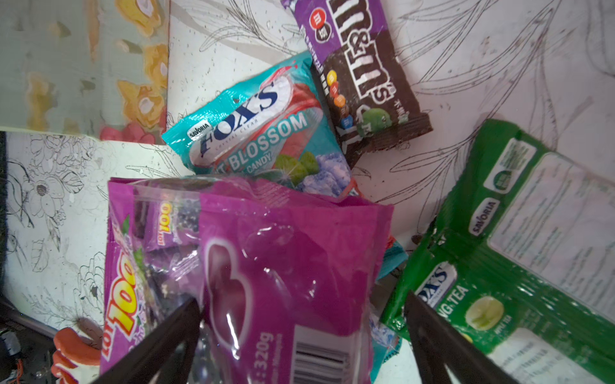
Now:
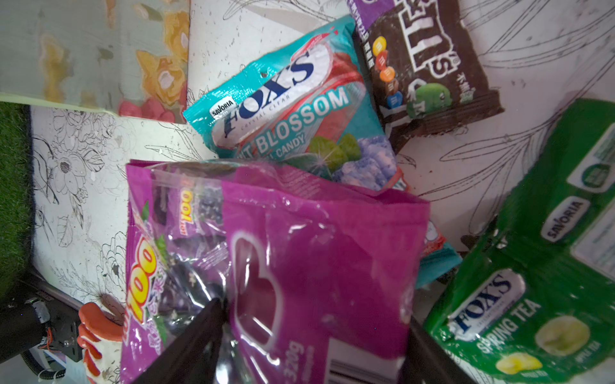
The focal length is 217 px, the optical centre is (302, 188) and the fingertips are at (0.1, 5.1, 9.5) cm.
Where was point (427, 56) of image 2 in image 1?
[369, 87]
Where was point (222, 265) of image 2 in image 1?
[196, 269]
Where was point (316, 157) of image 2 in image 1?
[281, 172]
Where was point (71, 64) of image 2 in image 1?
[55, 96]
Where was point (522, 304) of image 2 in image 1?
[455, 290]
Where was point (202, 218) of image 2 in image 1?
[180, 228]
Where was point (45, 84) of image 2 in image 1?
[30, 114]
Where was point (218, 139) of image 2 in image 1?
[195, 159]
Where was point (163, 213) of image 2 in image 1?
[142, 226]
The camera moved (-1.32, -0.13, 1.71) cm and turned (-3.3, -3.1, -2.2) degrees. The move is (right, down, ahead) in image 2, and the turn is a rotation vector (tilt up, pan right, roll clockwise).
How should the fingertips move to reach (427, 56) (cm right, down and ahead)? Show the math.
Match in image 1: (369, 87)
Lens distortion: small
With the camera's turn undone = (369, 87) rotated by (3.3, 3.1, 2.2) degrees = (389, 72)
Parallax in x = 389 - 427 = -38 px
Pixels from centre = 389 - 302 = 87 px
Depth = (focal length × move right - pixels from centre × move ahead) / parallax = (217 × (-1.32) - 87 × 1.71) / (-38) = (-286.44 - 148.77) / (-38) = -435.21 / (-38) = 11.5 cm
Right of the camera ≈ 6.7 cm
Down from the camera ≈ -6.6 cm
Offset = (right, down, depth) - fingertips = (6.7, -6.6, 11.5) - (0.1, 5.1, 9.5) = (6.6, -11.7, 2.0) cm
Between the fingers? no
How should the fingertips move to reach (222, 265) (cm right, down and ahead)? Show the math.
Match in image 1: (196, 269)
Lens distortion: small
With the camera's turn undone = (196, 269) rotated by (3.3, 3.1, 2.2) degrees = (209, 250)
Parallax in y = 250 - 265 = -15 px
Pixels from centre = 250 - 188 = 62 px
Depth = (focal length × move down - pixels from centre × move ahead) / parallax = (217 × (-0.13) - 62 × 1.71) / (-15) = (-28.21 - 106.02) / (-15) = -134.23 / (-15) = 8.9 cm
Right of the camera ≈ -3.3 cm
Down from the camera ≈ 3.0 cm
Offset = (right, down, depth) - fingertips = (-3.3, 3.0, 8.9) - (0.1, 5.1, 9.5) = (-3.4, -2.1, -0.6) cm
Between the fingers? no
